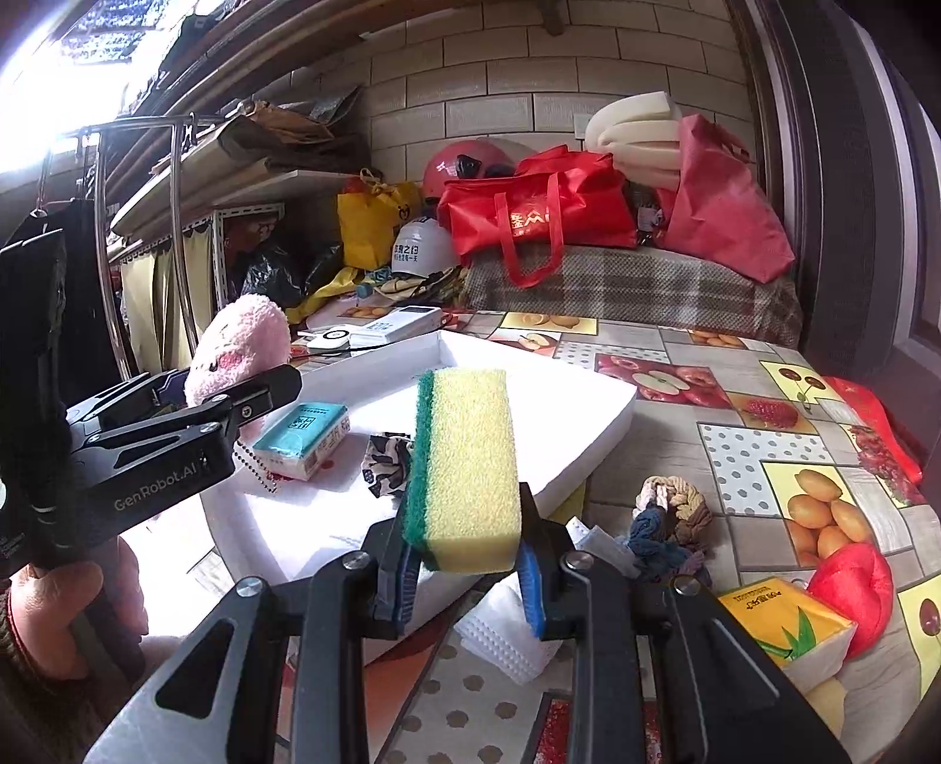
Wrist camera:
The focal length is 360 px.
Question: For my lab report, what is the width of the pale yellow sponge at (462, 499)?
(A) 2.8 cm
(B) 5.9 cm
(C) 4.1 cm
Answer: A

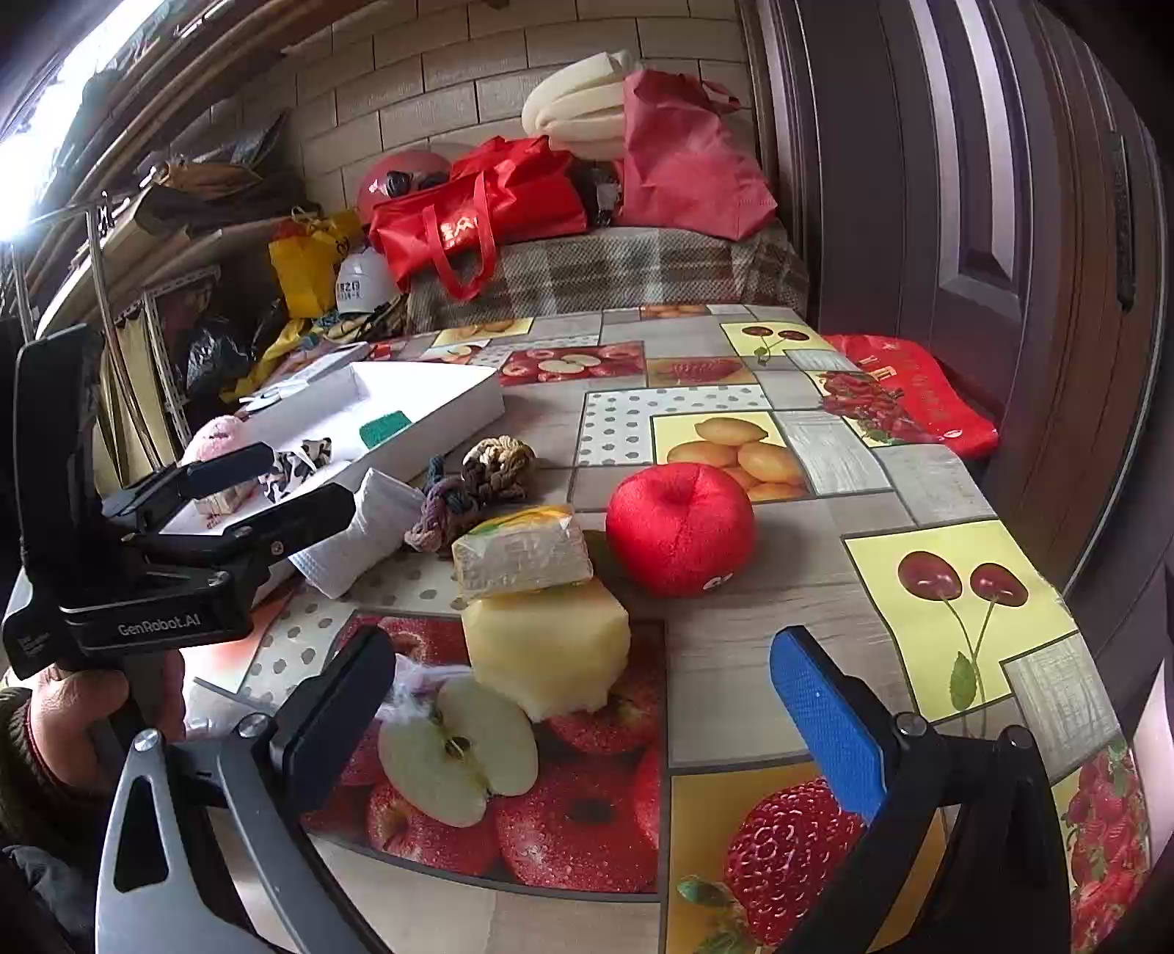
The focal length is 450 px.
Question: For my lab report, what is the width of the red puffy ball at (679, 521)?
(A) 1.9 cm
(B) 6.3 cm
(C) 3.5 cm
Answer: B

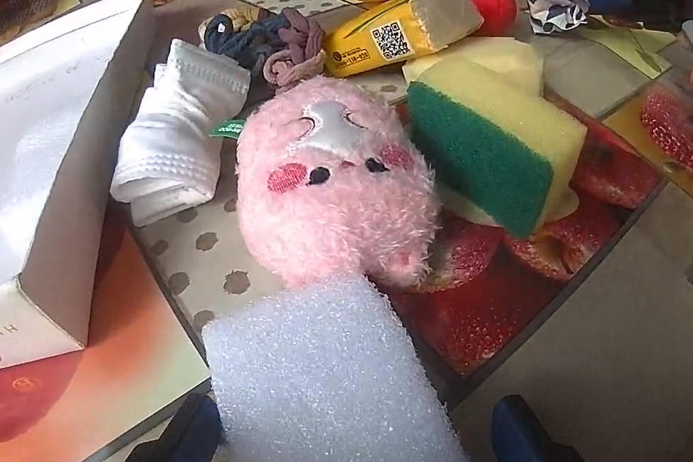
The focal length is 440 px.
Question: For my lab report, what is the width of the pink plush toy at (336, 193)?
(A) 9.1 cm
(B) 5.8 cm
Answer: B

